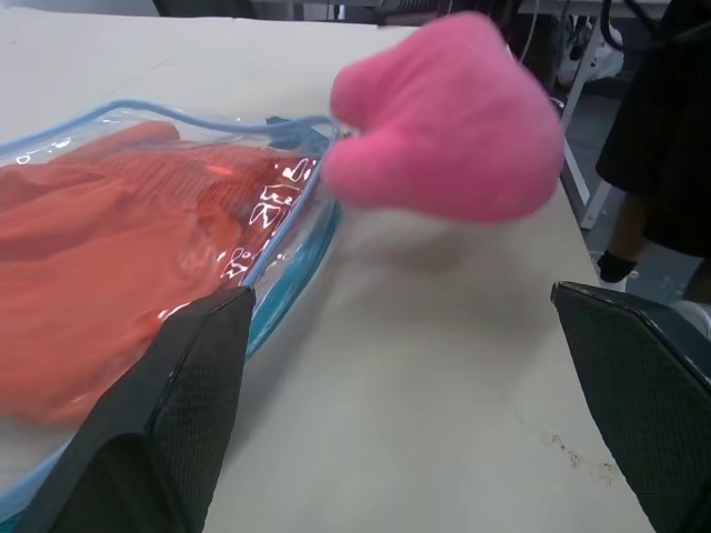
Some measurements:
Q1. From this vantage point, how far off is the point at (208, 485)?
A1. Approximately 7.1 cm

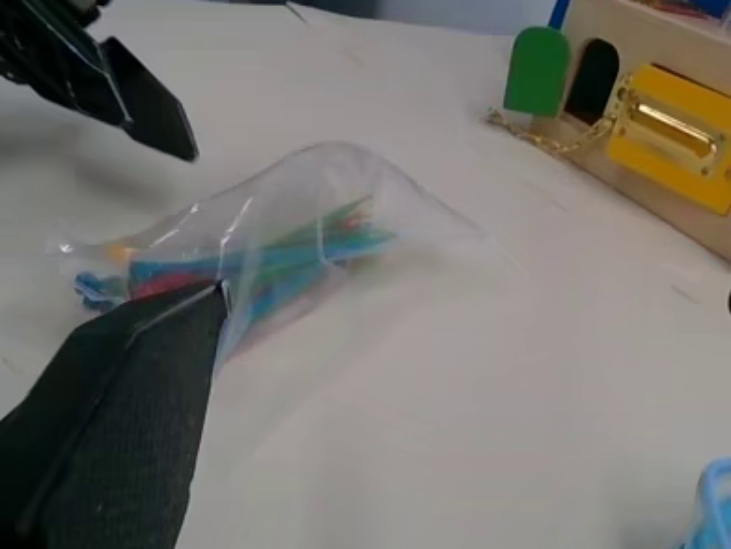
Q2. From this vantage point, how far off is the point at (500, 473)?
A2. Approximately 27.0 cm

